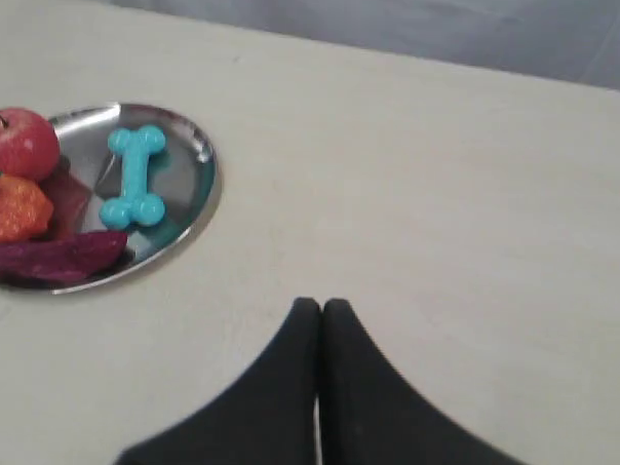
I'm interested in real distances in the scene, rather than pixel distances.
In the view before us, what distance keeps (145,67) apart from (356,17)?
1.744 feet

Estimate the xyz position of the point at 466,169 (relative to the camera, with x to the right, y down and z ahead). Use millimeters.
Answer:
(164, -66, 530)

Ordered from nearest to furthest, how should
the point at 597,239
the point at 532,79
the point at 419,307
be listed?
the point at 419,307 < the point at 597,239 < the point at 532,79

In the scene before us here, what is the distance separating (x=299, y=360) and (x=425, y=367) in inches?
13.39

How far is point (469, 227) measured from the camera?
48.4cm

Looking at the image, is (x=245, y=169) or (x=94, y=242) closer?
(x=94, y=242)

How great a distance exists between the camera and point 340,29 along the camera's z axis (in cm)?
106.1

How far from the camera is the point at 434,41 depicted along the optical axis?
1.021m

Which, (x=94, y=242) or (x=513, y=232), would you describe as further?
(x=513, y=232)

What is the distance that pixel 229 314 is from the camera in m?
0.438

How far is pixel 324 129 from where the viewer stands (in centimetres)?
57.8

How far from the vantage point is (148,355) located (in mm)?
419

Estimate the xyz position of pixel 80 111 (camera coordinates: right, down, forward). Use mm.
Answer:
(-268, -142, 590)

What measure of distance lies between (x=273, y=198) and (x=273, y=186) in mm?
17

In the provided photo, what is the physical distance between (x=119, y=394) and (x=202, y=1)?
946 millimetres

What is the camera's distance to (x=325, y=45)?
2.248 ft

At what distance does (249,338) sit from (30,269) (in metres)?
0.205

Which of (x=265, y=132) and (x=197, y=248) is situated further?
(x=265, y=132)

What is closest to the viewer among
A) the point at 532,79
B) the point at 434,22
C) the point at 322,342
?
the point at 322,342

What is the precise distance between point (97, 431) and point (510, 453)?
0.299 m

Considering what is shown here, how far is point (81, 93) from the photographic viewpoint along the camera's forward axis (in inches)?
25.15

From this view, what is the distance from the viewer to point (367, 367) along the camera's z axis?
0.086 meters

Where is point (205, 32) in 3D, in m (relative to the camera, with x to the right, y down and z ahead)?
(-0.150, -0.288, 0.718)
